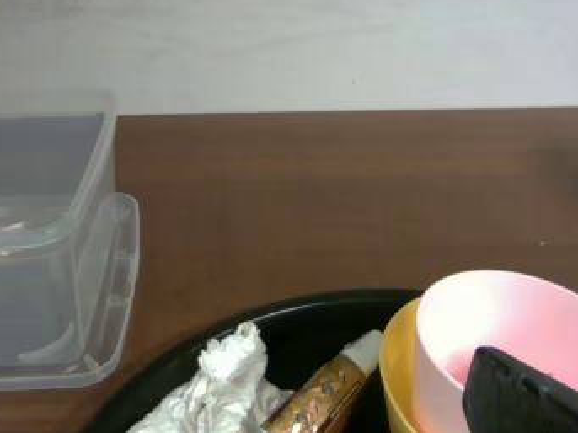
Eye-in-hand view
the spot at pixel (420,268) depth from viewpoint (cm): 40
extra depth of the spot at pixel (351,103) over the napkins near (204,408) (cm): 37
the napkins near (204,408) to the spot at pixel (351,103) dist (cm): 44
